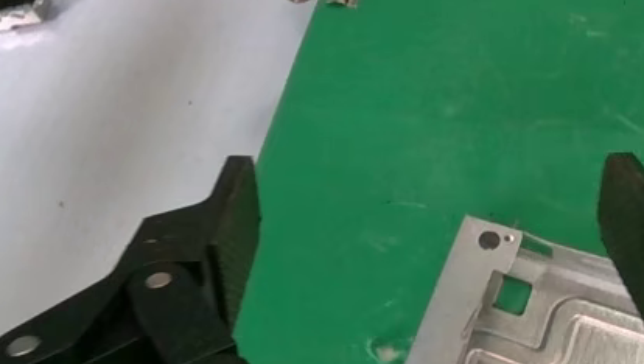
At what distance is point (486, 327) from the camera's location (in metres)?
0.25

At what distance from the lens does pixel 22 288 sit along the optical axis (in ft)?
1.58

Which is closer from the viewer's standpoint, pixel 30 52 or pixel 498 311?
pixel 498 311

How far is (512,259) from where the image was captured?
0.26 metres

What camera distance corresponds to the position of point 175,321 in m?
0.11

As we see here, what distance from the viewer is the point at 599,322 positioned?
243 mm

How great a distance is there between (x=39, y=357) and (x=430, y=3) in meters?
0.29

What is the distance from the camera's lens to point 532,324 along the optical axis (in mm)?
250

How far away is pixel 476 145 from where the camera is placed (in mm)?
298

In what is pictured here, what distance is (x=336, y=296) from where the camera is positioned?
0.911 feet

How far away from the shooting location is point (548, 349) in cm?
24.4

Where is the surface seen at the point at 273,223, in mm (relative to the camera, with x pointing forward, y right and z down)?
(304, -21, 18)

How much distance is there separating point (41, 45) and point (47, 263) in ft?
0.70

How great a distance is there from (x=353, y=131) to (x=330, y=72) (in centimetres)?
4.1

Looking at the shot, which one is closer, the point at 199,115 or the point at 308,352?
the point at 308,352

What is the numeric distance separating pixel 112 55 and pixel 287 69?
0.513 ft

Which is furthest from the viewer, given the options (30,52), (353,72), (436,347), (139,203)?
(30,52)

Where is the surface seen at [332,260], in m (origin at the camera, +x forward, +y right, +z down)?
(0.286, 0.005, 0.033)

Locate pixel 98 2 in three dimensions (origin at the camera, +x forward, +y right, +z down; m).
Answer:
(0.602, -0.194, -0.158)

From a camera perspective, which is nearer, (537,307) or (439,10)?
(537,307)

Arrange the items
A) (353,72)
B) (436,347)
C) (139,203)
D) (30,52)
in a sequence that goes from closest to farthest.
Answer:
(436,347), (353,72), (139,203), (30,52)

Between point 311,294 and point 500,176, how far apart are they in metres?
0.09

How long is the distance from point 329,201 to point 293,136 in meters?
0.04
